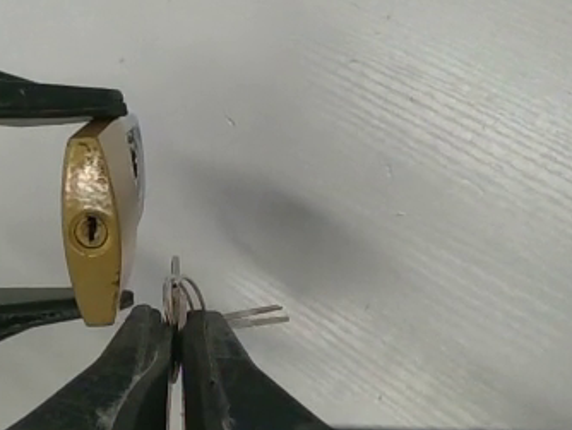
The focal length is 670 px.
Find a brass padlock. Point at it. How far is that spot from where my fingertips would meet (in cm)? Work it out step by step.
Where the fingertips would meet: at (177, 319), depth ≈ 14.9 cm
Brass padlock: at (103, 155), depth ≈ 18.6 cm
Ahead = object depth − fingertip depth = 18.6 − 14.9 = 3.7 cm
Right of the fingertips ≈ -2.1 cm
Down from the fingertips ≈ -4.1 cm
Straight-line distance = √(ahead² + right² + down²) = √(3.7² + (-2.1)² + (-4.1)²) = 5.9 cm
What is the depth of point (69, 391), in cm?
9.2
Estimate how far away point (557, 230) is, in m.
0.282
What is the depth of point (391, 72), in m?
0.325
